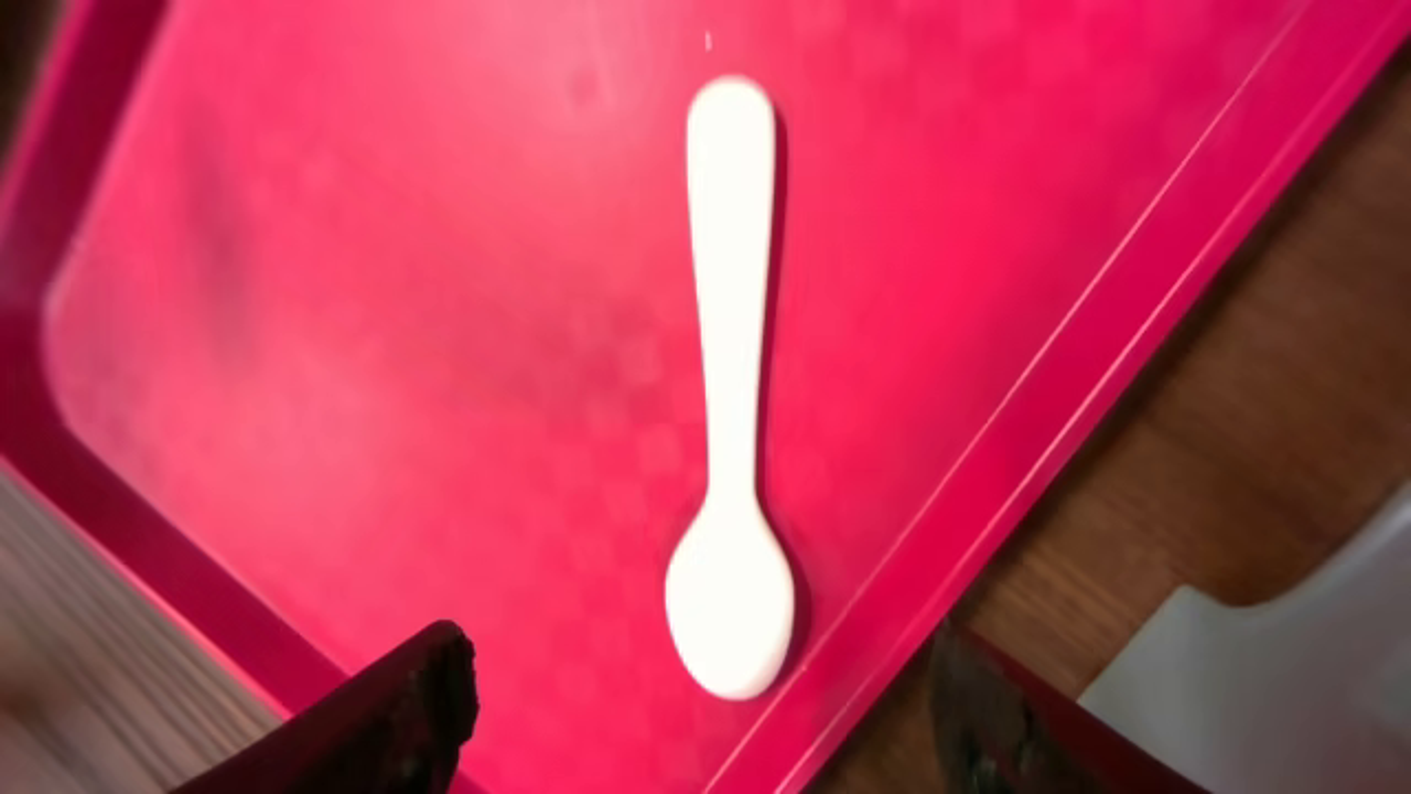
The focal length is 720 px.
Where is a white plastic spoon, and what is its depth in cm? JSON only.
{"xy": [733, 420], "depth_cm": 18.3}
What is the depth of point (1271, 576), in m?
0.163
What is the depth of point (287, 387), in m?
0.222
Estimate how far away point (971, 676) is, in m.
0.082
